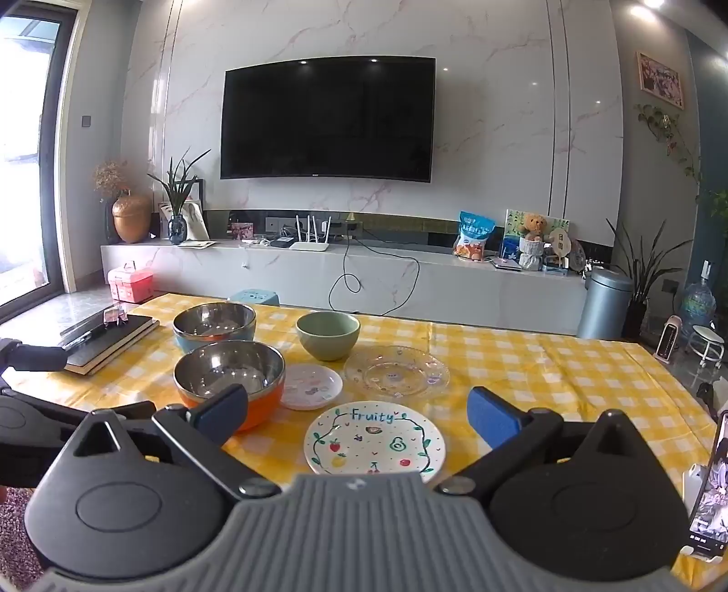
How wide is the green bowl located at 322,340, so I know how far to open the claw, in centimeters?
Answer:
8.7 cm
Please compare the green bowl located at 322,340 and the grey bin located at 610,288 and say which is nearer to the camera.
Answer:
the green bowl
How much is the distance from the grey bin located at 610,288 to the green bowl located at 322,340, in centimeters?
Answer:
147.2 cm
